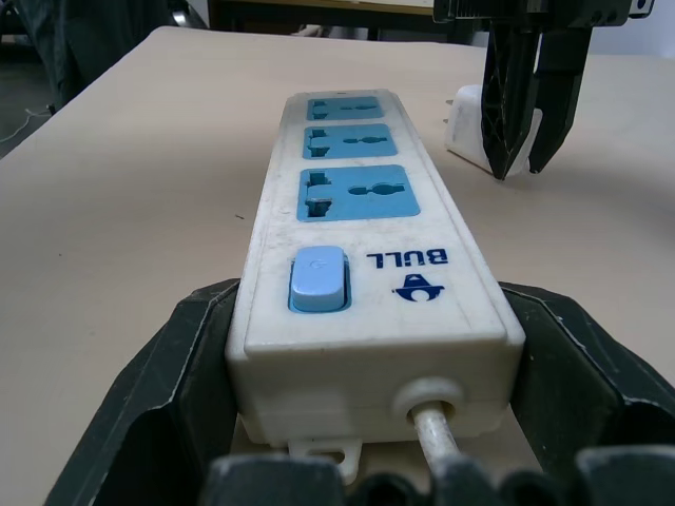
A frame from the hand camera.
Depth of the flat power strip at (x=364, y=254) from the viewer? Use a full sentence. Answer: Seen from the camera, the flat power strip at (x=364, y=254) lies at a depth of 9.2 cm.
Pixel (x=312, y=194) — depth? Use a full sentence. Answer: From the lens, pixel (x=312, y=194) is about 11.8 cm away.
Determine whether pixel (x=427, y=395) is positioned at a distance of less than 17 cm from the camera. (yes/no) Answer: Yes
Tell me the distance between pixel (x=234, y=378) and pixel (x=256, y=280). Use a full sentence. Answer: The 3D distance between pixel (x=234, y=378) and pixel (x=256, y=280) comes to 2.0 cm.
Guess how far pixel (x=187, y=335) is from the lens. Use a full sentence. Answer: From where the picture was taken, pixel (x=187, y=335) is about 6.8 cm away.
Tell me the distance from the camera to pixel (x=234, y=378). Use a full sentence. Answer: The depth at pixel (x=234, y=378) is 7.4 cm.
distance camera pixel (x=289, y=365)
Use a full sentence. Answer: The depth at pixel (x=289, y=365) is 7.2 cm.
